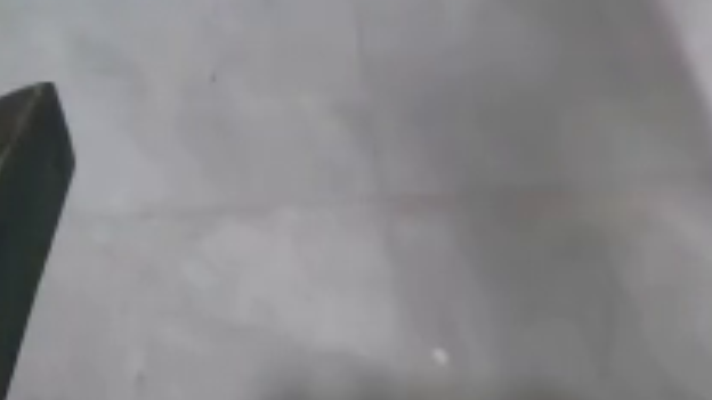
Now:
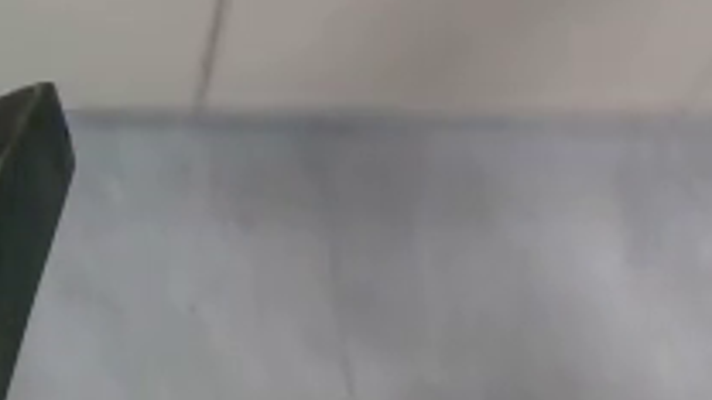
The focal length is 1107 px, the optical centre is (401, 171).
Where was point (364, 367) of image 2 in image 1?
[392, 133]
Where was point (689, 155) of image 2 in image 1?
out of view
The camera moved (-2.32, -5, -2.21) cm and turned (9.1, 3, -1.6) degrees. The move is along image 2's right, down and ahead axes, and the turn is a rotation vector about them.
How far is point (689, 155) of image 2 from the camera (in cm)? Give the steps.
In image 1: out of view, so can't triangulate
Depth by eye ≈ 108.2 cm
